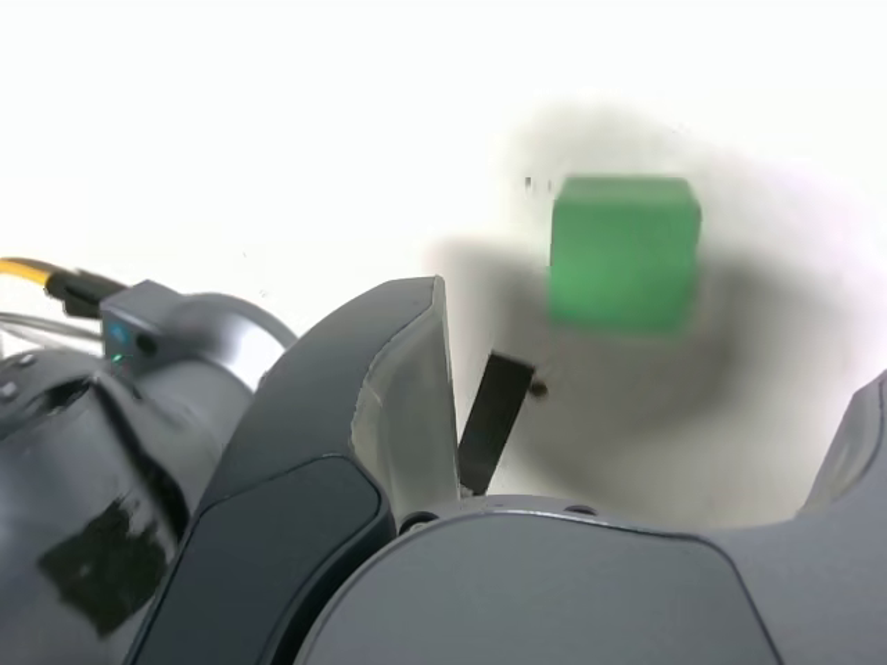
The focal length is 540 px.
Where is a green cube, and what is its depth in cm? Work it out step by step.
Position in the image: (624, 232)
Edge pixels: (620, 331), (628, 176)
Size in pixels = sqrt((628 - 620)**2 + (331 - 176)**2) = 155 px
Actual size ~ 5.4 cm
Distance from the camera = focal length * actual size / size in pixels = 540 * 5.4 / 155 = 18.8 cm
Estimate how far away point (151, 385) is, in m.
0.23
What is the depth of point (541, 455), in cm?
24.4
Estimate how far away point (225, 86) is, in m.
0.21
